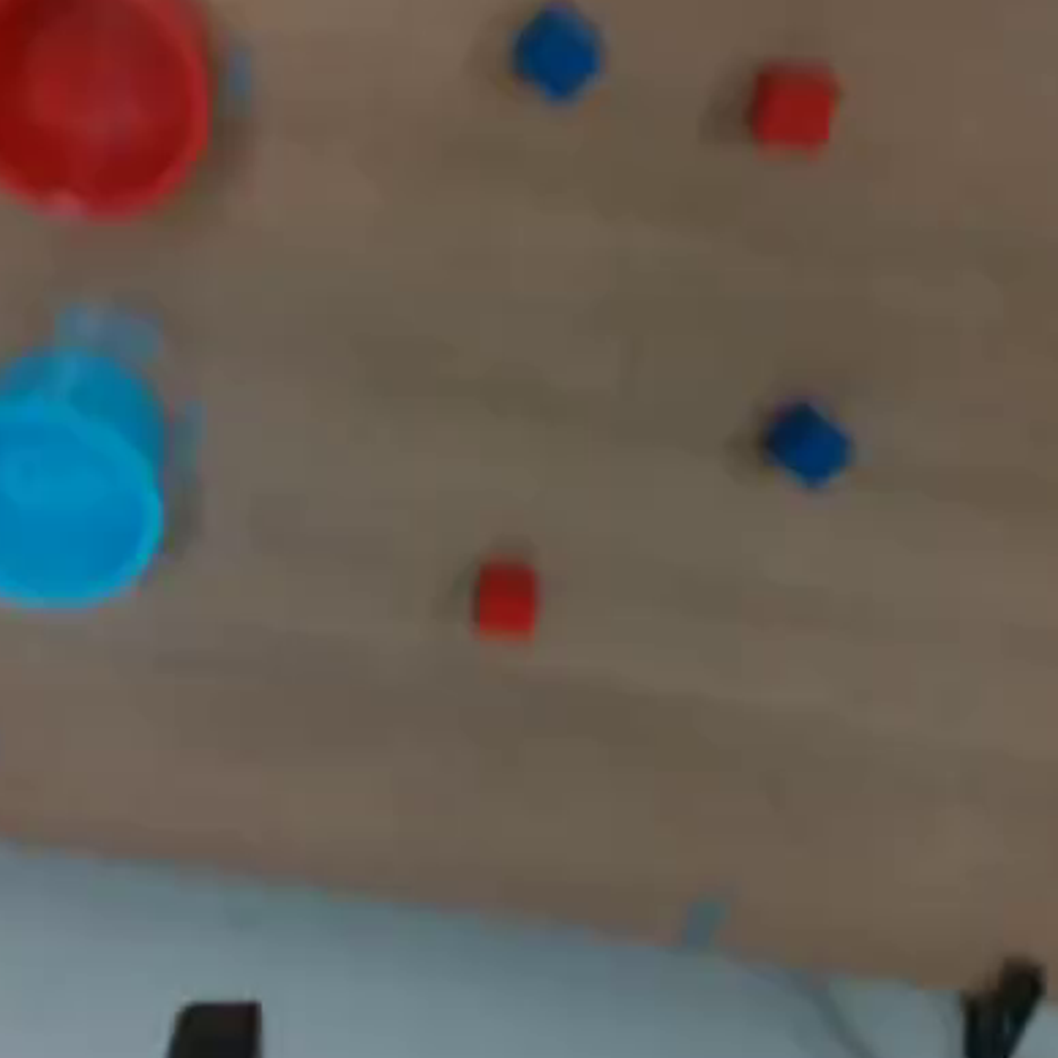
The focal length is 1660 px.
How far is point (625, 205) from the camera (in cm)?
68.4
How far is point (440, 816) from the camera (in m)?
0.860
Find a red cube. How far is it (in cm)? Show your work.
Position in the image: (794, 99)
Endpoints: (794, 66), (794, 151)
Size in the image = 151 - 66 = 85 px
True size ≈ 3.2 cm
Distance = focal length * true size / size in the image = 1660 * 3.2 / 85 = 62.5 cm
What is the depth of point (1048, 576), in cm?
77.3
